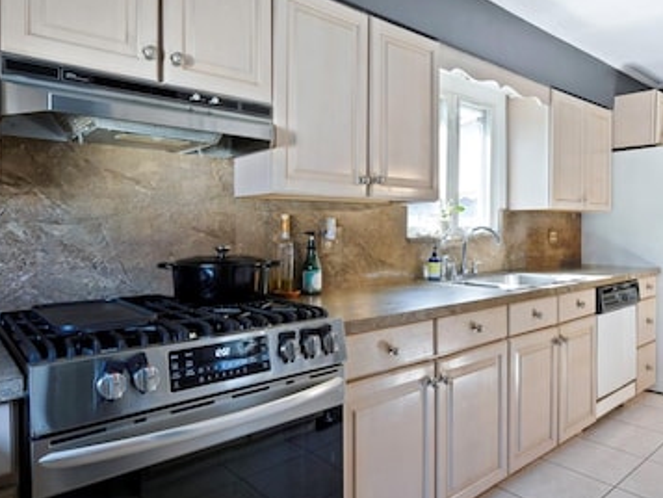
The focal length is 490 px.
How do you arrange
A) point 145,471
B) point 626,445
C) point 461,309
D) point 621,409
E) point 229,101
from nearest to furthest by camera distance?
point 145,471 < point 229,101 < point 461,309 < point 626,445 < point 621,409

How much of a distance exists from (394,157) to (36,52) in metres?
1.32

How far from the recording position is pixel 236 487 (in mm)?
1325

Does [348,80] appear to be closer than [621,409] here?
Yes

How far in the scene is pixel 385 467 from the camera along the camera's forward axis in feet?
5.69

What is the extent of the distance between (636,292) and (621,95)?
5.55 ft

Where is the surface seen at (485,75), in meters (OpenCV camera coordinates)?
(0.85, -0.95, 2.60)

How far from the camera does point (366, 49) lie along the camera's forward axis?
77.9 inches

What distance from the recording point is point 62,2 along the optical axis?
133 centimetres

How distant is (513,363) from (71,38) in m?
2.04

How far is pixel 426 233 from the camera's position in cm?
274

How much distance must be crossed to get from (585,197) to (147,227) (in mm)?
2929

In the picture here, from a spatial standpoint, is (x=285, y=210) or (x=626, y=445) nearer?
(x=285, y=210)

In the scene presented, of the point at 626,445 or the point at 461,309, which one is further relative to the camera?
the point at 626,445

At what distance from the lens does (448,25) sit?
2368 millimetres

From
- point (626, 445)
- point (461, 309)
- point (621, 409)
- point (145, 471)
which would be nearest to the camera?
point (145, 471)

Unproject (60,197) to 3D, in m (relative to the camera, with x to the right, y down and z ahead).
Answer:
(-0.86, -0.17, 1.62)

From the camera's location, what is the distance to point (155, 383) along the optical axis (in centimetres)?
116

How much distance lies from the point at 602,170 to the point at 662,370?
4.87 ft

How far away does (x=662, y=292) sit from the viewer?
3.38 meters

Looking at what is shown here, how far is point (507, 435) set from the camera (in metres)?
2.19

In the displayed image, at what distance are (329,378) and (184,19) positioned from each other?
1.19 metres

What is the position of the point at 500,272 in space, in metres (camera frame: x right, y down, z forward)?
(1.13, 0.15, 3.23)
